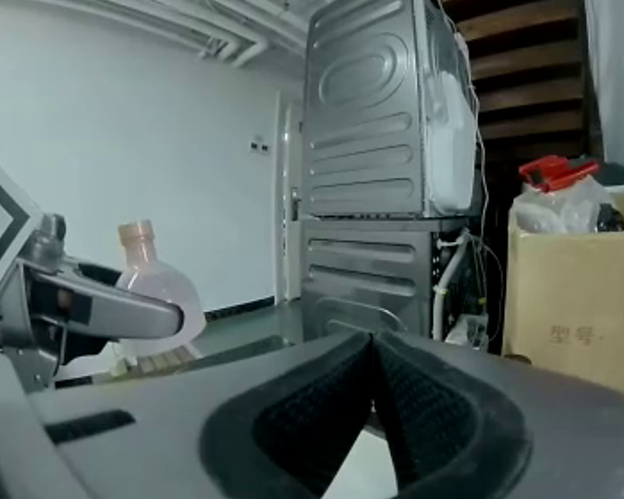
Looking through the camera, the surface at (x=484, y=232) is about 90.4cm away.
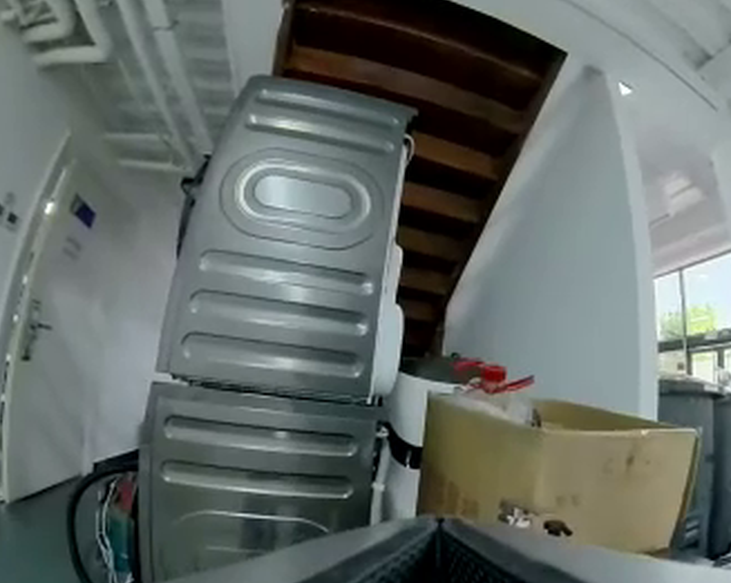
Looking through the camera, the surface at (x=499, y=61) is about 138.2cm away.
